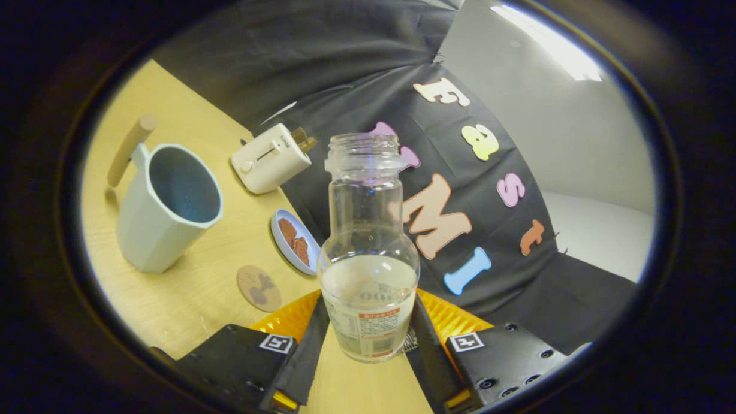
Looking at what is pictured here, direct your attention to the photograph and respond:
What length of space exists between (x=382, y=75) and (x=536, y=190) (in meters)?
1.39

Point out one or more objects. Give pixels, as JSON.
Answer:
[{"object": "cup", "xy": [165, 208]}, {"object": "desk", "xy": [183, 289]}]

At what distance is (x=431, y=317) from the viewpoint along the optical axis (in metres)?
0.09

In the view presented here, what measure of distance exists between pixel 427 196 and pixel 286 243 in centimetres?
71.0

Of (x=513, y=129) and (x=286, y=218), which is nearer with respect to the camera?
(x=286, y=218)

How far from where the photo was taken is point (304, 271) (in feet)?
1.27

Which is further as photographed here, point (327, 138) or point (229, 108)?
point (327, 138)

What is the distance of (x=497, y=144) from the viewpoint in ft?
3.34

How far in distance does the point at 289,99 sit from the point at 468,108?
1124 millimetres

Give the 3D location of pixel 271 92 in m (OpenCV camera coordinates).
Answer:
(-0.471, -0.643, 0.713)

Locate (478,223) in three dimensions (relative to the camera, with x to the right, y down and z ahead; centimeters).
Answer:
(57.4, 9.3, 90.5)

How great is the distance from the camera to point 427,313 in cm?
9.8

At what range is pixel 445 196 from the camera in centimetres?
90.7

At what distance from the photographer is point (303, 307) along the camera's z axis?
107 mm

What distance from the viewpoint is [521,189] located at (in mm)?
979

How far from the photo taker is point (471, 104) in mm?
1060

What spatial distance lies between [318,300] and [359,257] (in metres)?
0.06

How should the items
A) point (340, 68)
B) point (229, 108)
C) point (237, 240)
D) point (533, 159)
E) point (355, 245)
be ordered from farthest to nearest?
point (533, 159) > point (340, 68) > point (229, 108) > point (237, 240) > point (355, 245)
